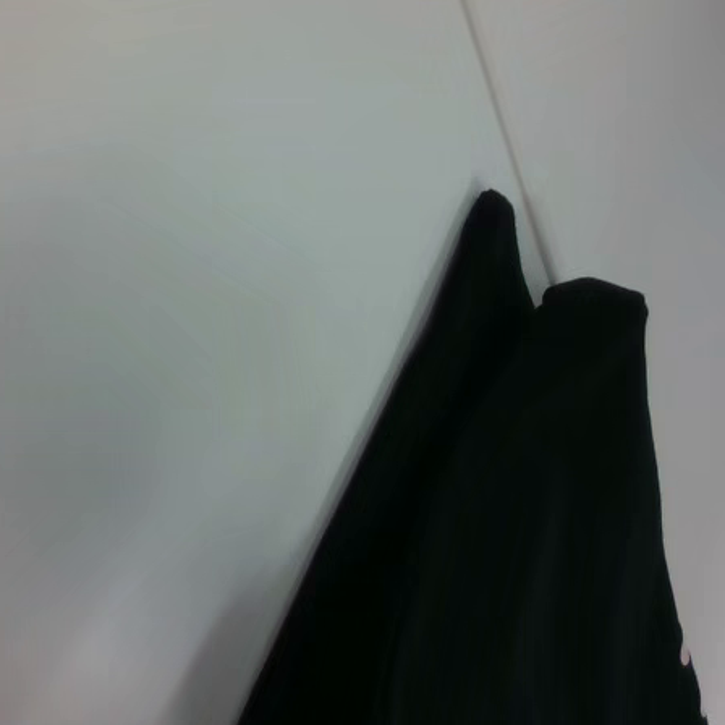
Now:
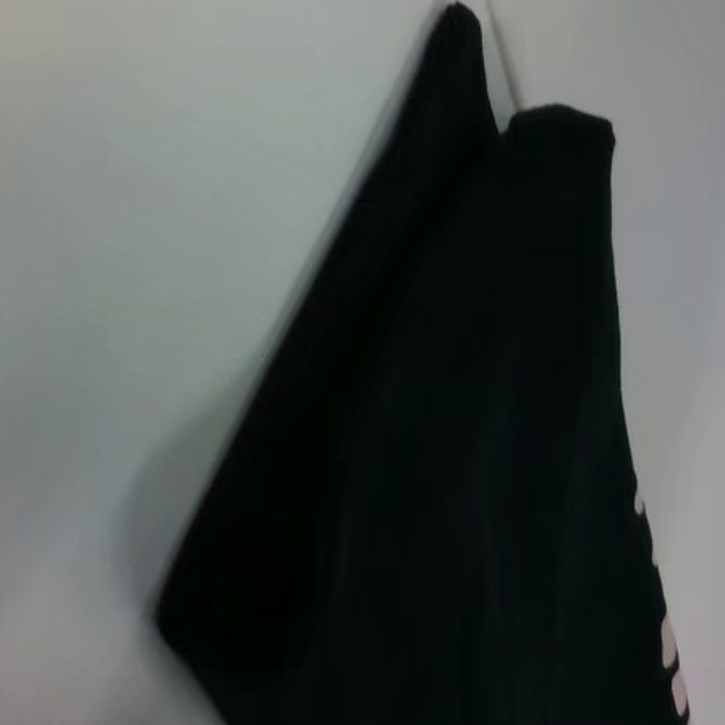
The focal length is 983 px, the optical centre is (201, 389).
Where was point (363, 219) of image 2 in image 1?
[406, 397]
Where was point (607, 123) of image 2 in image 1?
[639, 296]
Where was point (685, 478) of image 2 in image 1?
out of view
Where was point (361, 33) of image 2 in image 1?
[401, 225]
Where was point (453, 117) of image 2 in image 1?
[490, 296]
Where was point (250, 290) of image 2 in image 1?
[300, 473]
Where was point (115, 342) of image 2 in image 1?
[176, 534]
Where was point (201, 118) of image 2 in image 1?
[256, 319]
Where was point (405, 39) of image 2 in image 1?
[442, 226]
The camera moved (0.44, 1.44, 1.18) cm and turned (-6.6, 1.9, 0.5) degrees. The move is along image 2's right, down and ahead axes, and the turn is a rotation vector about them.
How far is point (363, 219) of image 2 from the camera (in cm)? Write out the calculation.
Match in image 1: (406, 397)
Lens distortion: small
Corrected for the turn = (406, 397) rotated by (6.6, -1.9, -0.5) degrees = (373, 282)
Disparity in y = 282 − 219 = 63 px
Pixels from centre = 282 − 389 = -107 px
Depth = (focal length × move down − pixels from centre × move ahead) / disparity = (983 × 1.44 − (-107) × 1.18) / 63 = (1415.52 − (-126.26)) / 63 = 1541.78 / 63 = 24.5 cm
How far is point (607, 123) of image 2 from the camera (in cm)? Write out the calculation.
Match in image 1: (639, 296)
Lens distortion: small
Corrected for the turn = (639, 296) rotated by (6.6, -1.9, -0.5) degrees = (607, 178)
Disparity in y = 178 − 123 = 55 px
Pixels from centre = 178 − 389 = -211 px
Depth = (focal length × move down − pixels from centre × move ahead) / disparity = (983 × 1.44 − (-211) × 1.18) / 55 = (1415.52 − (-248.98)) / 55 = 1664.5 / 55 = 30.3 cm
